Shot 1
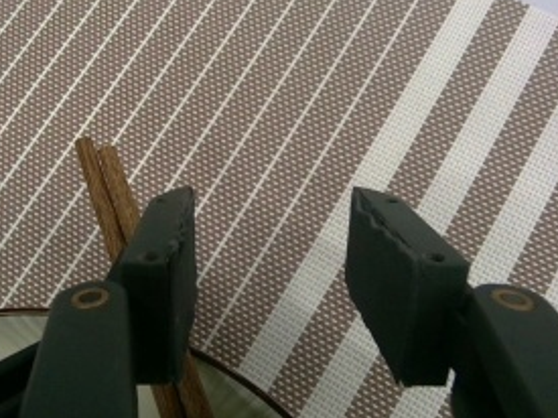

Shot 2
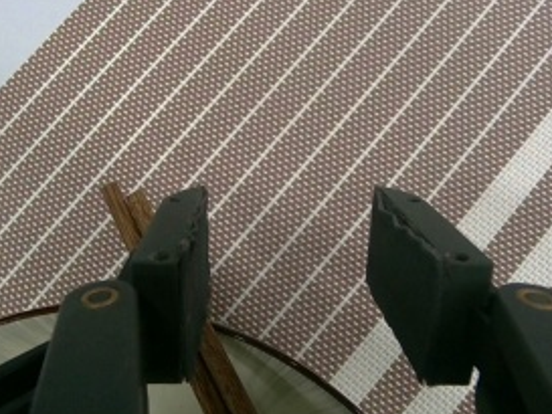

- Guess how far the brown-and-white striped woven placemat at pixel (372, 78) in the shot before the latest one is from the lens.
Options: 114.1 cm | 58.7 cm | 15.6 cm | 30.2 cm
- 15.6 cm
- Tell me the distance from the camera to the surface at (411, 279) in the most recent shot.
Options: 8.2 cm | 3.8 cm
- 8.2 cm
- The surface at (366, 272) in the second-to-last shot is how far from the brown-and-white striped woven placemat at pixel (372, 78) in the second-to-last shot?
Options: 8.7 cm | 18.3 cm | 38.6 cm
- 8.7 cm
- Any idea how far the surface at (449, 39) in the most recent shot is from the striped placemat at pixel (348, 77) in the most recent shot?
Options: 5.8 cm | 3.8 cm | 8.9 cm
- 3.8 cm
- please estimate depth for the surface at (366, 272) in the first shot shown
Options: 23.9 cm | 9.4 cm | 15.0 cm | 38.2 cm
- 9.4 cm
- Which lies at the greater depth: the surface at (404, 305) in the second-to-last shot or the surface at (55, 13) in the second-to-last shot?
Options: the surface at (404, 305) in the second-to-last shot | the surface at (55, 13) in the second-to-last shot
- the surface at (55, 13) in the second-to-last shot
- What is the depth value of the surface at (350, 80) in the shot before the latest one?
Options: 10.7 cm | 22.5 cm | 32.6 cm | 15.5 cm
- 15.5 cm
